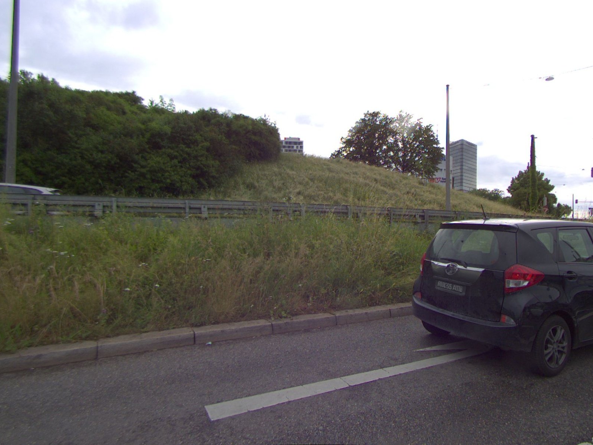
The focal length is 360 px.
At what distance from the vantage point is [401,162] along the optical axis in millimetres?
51385

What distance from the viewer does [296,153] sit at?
1538 inches

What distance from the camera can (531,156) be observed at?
1755 inches

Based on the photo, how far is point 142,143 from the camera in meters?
22.0

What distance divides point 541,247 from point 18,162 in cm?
2235

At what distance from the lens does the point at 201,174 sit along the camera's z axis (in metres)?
24.9

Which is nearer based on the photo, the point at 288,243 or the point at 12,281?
the point at 12,281

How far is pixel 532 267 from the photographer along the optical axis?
12.1ft

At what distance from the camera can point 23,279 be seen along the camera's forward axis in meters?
4.89

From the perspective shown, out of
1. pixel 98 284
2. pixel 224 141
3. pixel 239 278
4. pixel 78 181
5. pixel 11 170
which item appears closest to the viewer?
pixel 98 284

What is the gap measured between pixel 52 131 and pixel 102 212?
17776mm

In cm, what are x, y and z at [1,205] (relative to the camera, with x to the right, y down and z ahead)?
(-480, -26, 630)

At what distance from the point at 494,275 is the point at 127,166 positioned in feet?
71.5

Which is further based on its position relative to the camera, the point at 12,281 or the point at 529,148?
the point at 529,148

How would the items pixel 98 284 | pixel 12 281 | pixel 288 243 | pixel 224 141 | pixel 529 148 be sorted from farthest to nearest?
pixel 529 148
pixel 224 141
pixel 288 243
pixel 98 284
pixel 12 281

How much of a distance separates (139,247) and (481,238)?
5166 mm

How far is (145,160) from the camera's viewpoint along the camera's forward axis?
2173cm

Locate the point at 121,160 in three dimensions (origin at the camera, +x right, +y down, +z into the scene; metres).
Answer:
(-9.75, -3.33, 21.20)

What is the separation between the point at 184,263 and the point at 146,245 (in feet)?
2.96

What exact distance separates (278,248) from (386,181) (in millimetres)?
31348

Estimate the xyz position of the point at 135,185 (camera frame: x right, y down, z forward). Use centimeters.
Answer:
(-928, -205, 2188)

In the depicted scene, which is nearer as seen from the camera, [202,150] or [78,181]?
[78,181]

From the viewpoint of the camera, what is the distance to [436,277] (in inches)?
166
